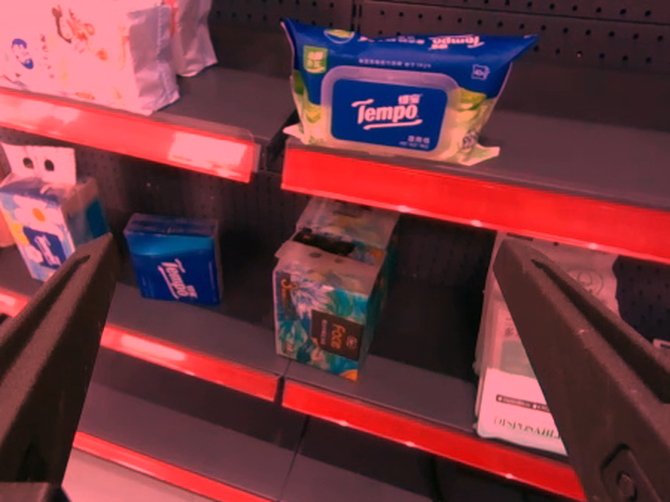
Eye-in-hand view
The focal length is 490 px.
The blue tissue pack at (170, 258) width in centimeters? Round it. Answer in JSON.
{"value_cm": 15}

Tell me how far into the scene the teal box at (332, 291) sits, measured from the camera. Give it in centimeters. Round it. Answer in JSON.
{"value_cm": 62}

